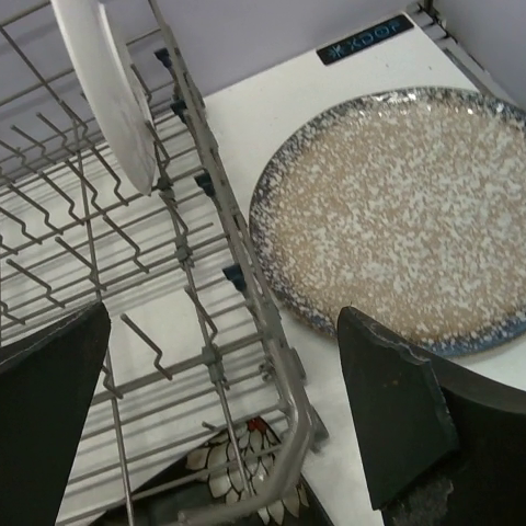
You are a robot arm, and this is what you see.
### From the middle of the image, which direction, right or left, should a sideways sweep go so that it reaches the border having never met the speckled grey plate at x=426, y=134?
Left.

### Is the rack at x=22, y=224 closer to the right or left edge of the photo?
Left.

